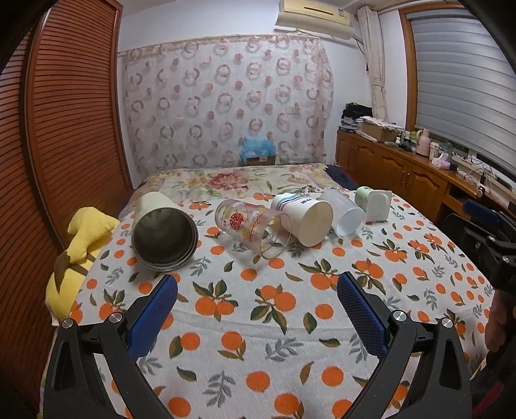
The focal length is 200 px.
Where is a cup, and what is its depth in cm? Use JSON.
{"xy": [257, 226], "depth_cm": 24.5}
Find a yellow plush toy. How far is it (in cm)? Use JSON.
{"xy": [92, 227], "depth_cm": 40.9}
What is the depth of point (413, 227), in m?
0.323
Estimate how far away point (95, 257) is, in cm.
40.1
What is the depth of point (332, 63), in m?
1.636
